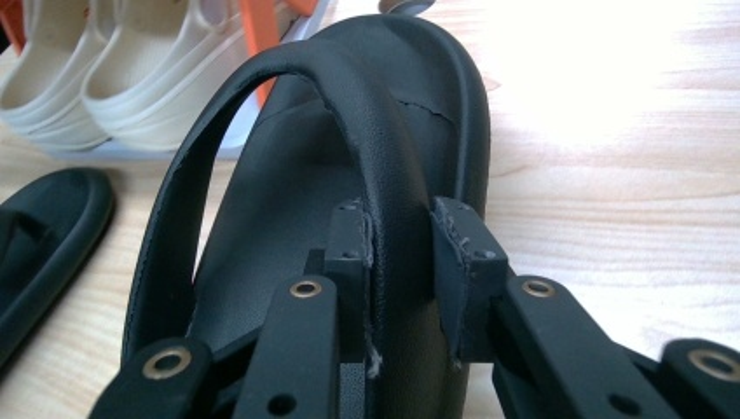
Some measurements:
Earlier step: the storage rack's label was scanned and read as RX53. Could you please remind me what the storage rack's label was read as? RX53
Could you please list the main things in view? Sandals, clogs, a rack, gripper jaws
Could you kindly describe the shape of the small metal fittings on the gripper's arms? They are round rings with a hole in the centre.
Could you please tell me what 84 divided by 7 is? 12
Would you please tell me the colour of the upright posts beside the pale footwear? Orange
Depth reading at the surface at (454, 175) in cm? Somewhere near 13 cm.
